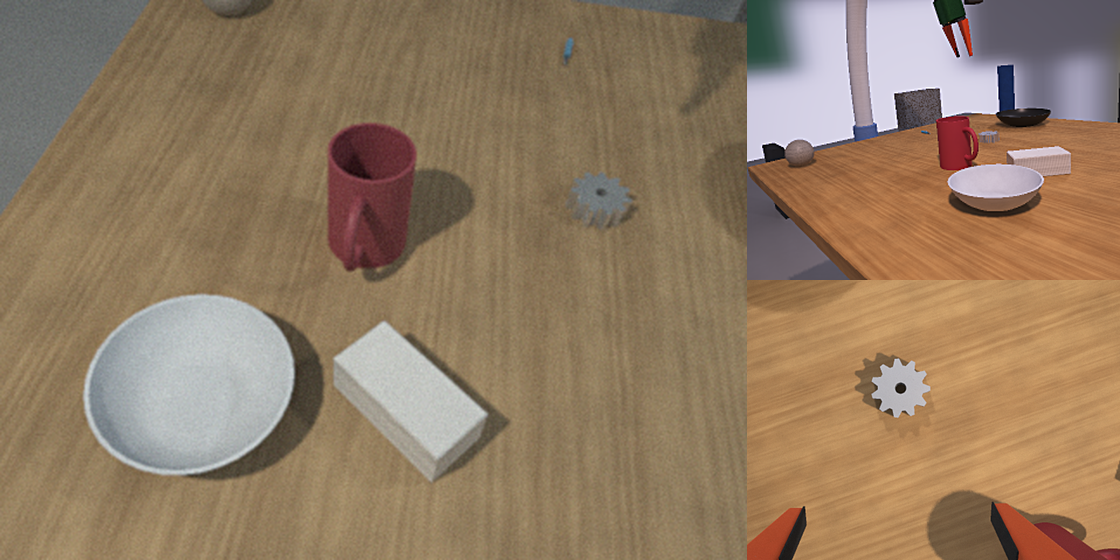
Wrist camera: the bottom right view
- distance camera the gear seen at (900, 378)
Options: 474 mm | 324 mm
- 324 mm
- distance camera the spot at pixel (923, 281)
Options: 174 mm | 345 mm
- 345 mm
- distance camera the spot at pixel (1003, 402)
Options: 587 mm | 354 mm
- 354 mm
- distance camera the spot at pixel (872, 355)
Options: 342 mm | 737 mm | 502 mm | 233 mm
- 342 mm
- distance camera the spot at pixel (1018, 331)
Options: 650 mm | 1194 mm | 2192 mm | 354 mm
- 354 mm
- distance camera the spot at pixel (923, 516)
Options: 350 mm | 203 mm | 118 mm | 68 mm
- 350 mm
